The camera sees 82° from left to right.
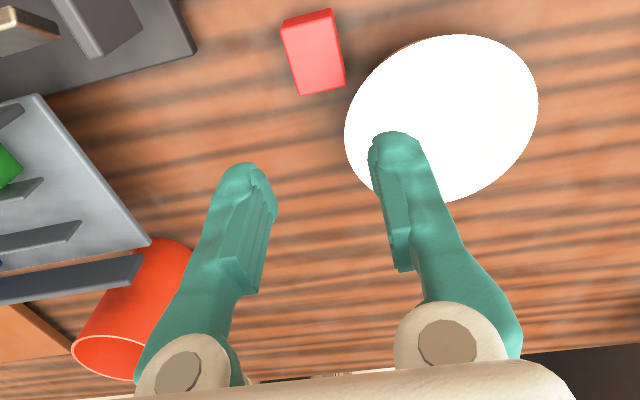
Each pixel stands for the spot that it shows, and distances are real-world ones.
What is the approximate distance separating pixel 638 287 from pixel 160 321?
455mm

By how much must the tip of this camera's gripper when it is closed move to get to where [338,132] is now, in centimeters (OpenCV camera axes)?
(1.3, -4.1, 13.9)

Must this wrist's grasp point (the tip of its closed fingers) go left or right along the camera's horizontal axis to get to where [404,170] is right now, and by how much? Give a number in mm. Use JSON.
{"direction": "right", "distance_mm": 23}

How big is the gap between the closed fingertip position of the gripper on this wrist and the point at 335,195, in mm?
176

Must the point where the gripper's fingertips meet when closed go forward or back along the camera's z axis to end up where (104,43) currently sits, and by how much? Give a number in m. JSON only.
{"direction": "forward", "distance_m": 0.034}

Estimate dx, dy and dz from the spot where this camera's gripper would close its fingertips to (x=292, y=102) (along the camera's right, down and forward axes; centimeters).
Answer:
(-1.9, -5.8, 12.5)

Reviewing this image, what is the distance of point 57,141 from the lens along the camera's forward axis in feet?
0.703

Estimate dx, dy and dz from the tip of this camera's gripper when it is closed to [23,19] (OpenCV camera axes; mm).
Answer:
(-115, -62, 19)

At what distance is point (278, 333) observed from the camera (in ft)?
1.413

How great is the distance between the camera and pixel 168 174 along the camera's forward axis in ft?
0.946

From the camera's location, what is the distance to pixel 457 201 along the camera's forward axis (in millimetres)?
300

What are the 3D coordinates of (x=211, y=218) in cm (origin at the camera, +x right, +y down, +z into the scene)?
(-3.2, 0.5, 10.9)

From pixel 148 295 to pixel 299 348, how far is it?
0.227 m

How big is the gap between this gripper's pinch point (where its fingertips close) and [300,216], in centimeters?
19.3

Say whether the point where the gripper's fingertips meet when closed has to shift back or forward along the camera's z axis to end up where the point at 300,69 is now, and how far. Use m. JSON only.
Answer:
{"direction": "forward", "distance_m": 0.089}

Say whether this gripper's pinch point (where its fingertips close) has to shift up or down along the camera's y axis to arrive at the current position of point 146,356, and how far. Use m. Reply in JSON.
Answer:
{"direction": "down", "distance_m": 0.041}

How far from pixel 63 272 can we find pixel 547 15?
1.172ft

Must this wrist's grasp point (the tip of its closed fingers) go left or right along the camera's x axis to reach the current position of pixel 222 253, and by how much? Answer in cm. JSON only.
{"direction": "left", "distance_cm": 2.5}

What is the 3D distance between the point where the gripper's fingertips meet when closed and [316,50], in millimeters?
112

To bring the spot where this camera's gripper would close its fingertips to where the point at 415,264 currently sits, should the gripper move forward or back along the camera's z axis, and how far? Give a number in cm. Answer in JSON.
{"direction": "back", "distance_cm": 3.4}
